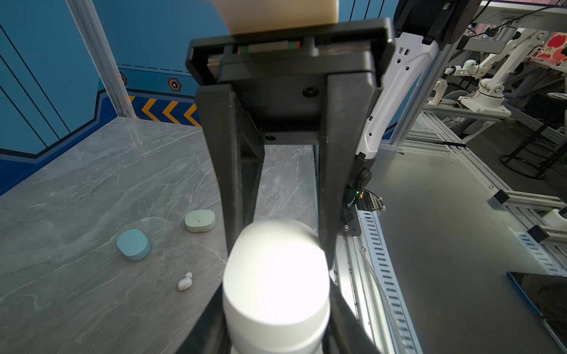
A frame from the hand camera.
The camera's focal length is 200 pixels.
(1) The gripper must shift which way to line up with the pale blue-green oval case at x=133, y=242, left or right?
Solution: Left.
(2) Give me the depth of the pale blue-green oval case at x=133, y=242. Use inches.
Solution: 14.2 inches.
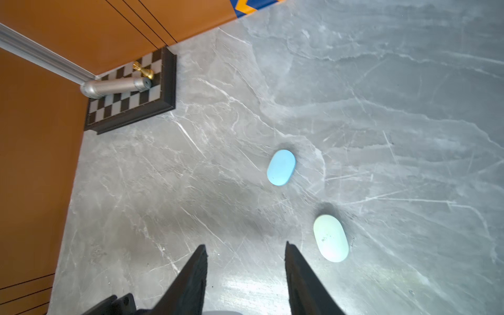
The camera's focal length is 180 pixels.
(3) The gripper must shift which way to line up with the blue case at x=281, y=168, left or right?
Solution: Right.
(4) Give me the depth of the blue case. Use inches.
Solution: 11.7 inches.
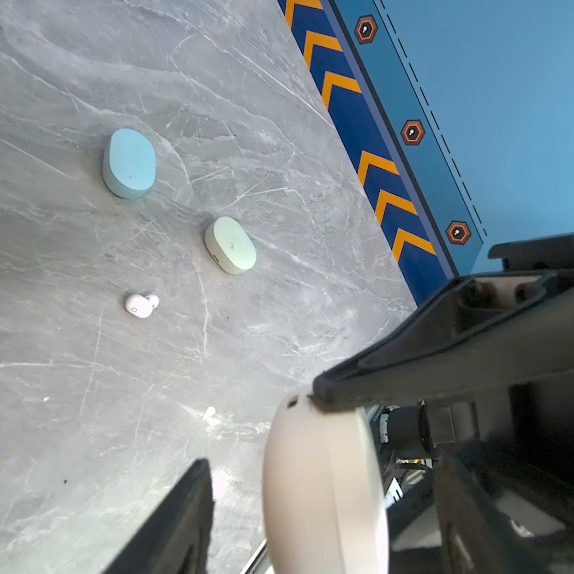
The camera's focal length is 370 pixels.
(5) The gripper must shift which way to line up with the white charging case at x=230, y=246, left or right?
Solution: Left.
(6) Give me the depth of the white charging case at x=230, y=246. Use inches.
Solution: 15.2 inches.
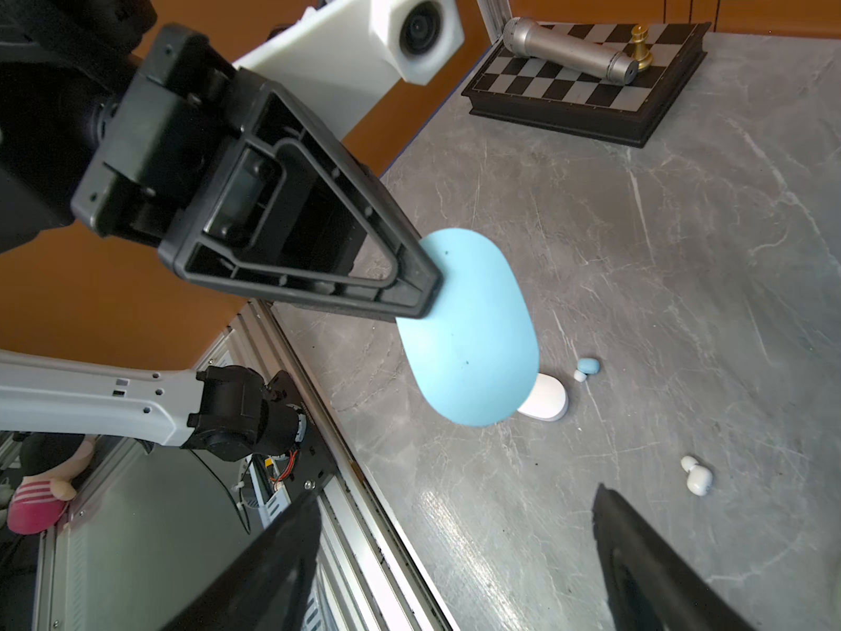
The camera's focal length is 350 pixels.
(7) Give me the depth of the pale blue charging case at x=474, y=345. Use inches.
Solution: 4.2 inches.
